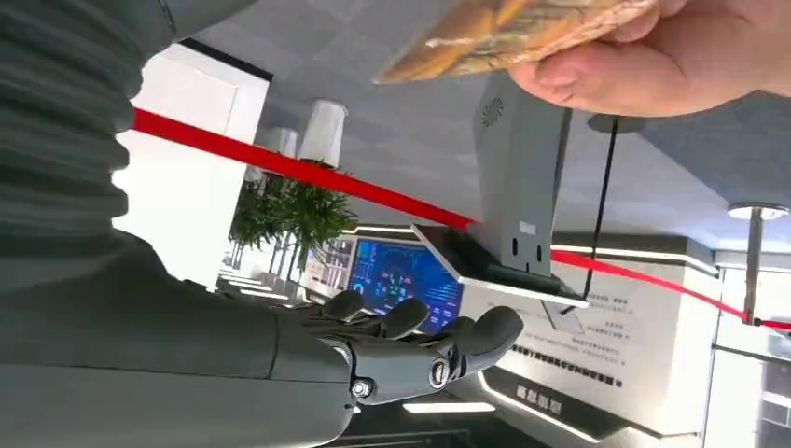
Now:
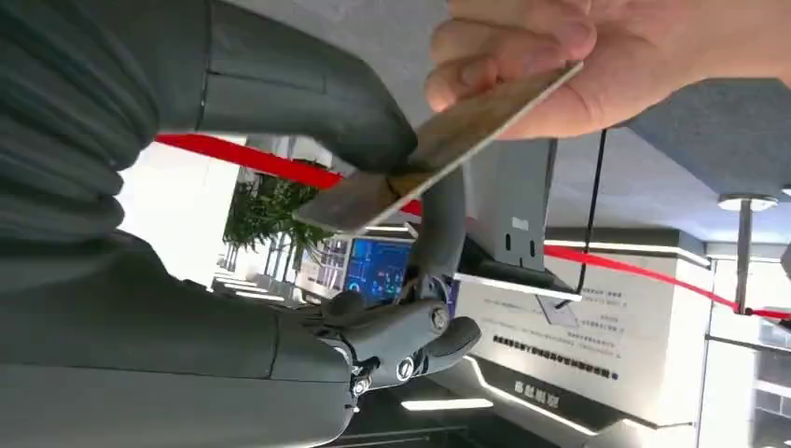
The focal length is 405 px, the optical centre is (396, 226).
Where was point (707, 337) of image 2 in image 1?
[714, 347]
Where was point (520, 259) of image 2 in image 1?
[527, 264]
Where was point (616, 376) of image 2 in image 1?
[620, 384]
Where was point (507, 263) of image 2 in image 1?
[514, 268]
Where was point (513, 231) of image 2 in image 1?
[520, 236]
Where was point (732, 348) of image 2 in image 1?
[739, 358]
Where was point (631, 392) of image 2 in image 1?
[635, 400]
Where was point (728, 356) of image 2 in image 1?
[735, 366]
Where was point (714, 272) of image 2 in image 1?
[722, 280]
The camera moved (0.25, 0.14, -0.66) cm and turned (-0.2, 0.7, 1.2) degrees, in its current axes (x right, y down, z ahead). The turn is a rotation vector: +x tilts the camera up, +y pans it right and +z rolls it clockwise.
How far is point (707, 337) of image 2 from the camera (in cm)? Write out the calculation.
Match in image 1: (714, 347)
Lens distortion: small
Without the rotation = (714, 347) rotated by (0.2, -0.7, -1.2) degrees = (708, 338)
Shift in x = 708 - 707 = 1 px, too small to triangulate
Estimated depth ≈ 503.2 cm
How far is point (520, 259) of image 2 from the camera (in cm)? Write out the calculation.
Match in image 1: (527, 264)
Lens distortion: small
Without the rotation = (527, 264) rotated by (0.2, -0.7, -1.2) degrees = (522, 260)
Shift in x = 522 - 520 = 2 px, too small to triangulate
Estimated depth ≈ 114.9 cm
